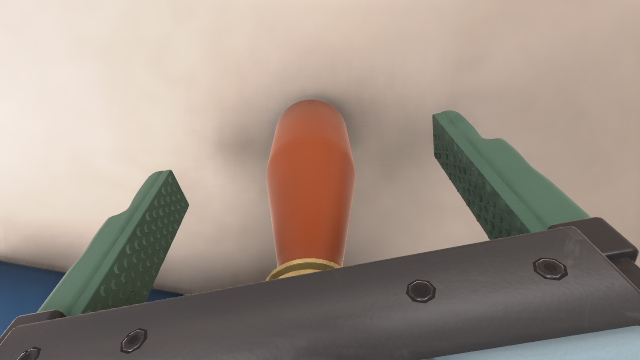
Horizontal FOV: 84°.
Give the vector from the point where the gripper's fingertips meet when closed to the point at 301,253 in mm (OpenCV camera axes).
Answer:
(2, 27, -61)

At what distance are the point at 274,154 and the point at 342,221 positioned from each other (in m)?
0.04

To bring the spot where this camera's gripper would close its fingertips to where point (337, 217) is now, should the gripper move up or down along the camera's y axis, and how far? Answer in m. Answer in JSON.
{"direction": "down", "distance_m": 0.019}

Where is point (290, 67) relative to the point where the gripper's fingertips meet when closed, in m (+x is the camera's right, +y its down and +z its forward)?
(-0.007, -0.046, 0.016)

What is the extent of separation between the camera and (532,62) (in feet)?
0.55

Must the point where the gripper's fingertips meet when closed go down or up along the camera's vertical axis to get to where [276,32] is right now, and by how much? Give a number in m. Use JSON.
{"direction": "up", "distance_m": 0.060}

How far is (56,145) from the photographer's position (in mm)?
186

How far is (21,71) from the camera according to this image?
0.17m

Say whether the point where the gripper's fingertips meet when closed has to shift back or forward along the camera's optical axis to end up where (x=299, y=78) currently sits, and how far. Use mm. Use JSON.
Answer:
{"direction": "forward", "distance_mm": 18}

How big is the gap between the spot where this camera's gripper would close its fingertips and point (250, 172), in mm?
53

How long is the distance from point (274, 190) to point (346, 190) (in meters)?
0.03

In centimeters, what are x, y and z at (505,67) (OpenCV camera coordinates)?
(8.9, -5.4, 16.9)

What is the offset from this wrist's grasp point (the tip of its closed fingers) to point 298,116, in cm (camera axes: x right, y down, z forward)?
(-0.2, -2.0, 0.1)

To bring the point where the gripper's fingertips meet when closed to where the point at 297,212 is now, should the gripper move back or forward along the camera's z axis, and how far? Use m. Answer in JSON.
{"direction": "back", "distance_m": 0.049}

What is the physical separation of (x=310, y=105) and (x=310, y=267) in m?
0.10

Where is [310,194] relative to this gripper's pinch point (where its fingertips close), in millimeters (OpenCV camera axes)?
(4, 12, -44)

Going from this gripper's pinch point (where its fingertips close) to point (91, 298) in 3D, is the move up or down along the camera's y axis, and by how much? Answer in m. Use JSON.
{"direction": "down", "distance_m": 0.039}

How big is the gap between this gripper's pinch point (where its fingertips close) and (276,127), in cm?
2.8

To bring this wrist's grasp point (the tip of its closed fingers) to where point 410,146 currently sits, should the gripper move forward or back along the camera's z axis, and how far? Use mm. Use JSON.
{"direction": "forward", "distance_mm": 36}

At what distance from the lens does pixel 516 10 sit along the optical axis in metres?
0.16
